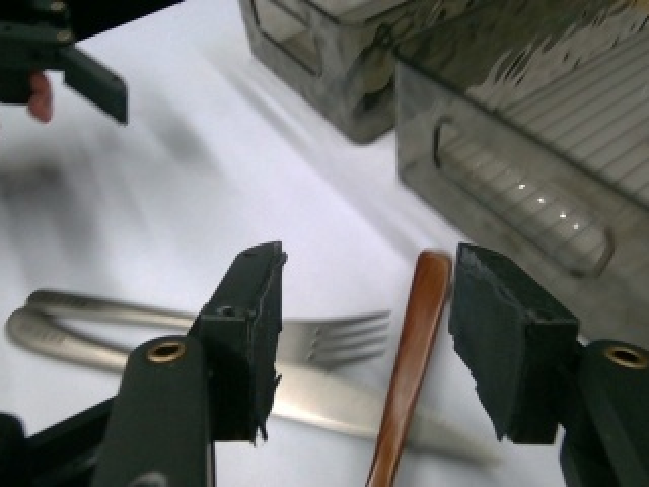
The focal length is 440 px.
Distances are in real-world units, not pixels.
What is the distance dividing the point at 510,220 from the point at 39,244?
0.845 ft

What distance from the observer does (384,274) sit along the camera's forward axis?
0.21 meters

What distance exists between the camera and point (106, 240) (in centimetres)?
25.4

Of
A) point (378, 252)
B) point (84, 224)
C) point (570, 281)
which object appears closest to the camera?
point (570, 281)

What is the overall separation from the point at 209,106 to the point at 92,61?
103 mm

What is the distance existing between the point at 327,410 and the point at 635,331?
116 millimetres

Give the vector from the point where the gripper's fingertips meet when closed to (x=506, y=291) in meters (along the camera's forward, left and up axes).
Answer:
(-0.034, -0.023, -0.002)

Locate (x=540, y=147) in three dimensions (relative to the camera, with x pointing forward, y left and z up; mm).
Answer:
(145, -71, 32)

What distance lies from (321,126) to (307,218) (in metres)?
0.08

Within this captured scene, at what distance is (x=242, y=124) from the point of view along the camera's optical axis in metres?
0.30

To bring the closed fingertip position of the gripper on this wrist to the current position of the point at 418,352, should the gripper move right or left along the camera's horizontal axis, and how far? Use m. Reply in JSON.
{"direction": "right", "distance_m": 0.029}

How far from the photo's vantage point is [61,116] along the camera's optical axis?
0.34m

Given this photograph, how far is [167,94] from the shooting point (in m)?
0.34

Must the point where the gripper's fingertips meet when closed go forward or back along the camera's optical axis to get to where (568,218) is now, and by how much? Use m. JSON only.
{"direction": "forward", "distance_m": 0.042}

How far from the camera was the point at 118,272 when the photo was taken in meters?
0.24

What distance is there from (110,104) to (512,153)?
0.20 meters

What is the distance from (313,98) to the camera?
287mm

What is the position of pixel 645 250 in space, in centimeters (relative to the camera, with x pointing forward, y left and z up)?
(13.2, -9.7, -0.2)

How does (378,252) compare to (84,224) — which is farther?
(84,224)

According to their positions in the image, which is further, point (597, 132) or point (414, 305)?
point (597, 132)

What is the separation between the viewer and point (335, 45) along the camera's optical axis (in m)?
0.23

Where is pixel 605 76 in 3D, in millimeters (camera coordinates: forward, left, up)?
(279, -179, 107)

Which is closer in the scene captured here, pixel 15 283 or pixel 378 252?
pixel 378 252

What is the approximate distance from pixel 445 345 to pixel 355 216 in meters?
0.08

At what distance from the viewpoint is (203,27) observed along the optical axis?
397 millimetres

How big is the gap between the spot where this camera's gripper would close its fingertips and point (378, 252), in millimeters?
110

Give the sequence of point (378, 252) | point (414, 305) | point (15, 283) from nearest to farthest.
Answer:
point (414, 305) < point (378, 252) < point (15, 283)
